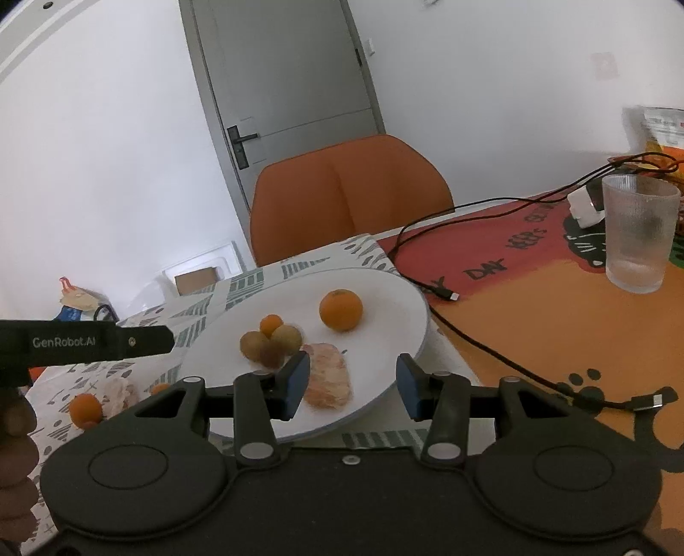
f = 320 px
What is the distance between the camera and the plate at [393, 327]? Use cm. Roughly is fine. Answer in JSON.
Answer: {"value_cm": 25}
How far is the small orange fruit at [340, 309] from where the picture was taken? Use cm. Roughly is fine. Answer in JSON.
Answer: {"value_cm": 27}
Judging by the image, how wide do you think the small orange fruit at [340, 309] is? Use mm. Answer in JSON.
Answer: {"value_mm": 38}
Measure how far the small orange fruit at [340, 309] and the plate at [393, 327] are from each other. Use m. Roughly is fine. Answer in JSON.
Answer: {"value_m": 0.05}
